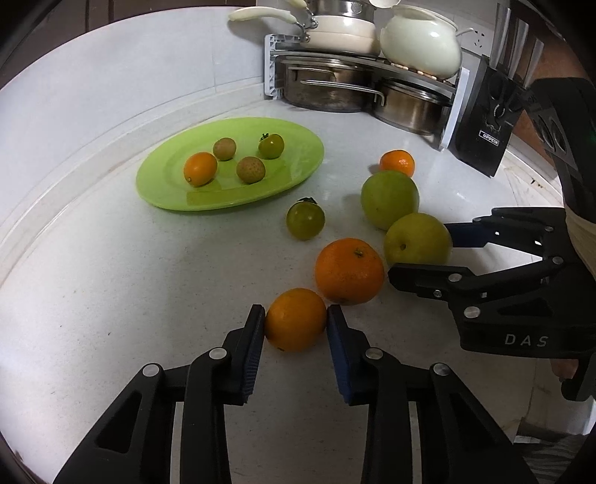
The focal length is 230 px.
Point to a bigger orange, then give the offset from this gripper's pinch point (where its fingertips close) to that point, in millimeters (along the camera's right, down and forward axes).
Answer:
(349, 271), offset (29, -25, -10)

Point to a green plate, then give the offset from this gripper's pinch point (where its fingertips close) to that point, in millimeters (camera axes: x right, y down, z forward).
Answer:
(298, 175), offset (3, -105, 71)

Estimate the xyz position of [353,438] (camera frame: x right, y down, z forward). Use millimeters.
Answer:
(31, 100, 90)

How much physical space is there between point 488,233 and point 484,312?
0.091m

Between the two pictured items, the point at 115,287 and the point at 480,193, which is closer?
the point at 115,287

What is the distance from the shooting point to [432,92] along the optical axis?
0.309 meters

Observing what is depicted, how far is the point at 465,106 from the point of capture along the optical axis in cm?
30.4

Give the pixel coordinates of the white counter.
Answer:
(112,279)

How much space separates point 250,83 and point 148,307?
1.653 feet

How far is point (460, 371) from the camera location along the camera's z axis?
109 mm

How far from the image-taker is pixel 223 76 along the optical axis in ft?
1.132

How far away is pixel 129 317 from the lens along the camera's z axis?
126 mm

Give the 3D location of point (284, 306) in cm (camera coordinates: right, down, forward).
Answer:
(-0.5, 2.6, 10.9)

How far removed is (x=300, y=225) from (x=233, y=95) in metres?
0.401

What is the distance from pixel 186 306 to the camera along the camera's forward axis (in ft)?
0.449

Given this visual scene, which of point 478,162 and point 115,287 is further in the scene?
point 478,162

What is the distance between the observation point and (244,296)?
144 mm

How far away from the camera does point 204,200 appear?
0.179m

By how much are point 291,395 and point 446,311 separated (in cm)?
12.2
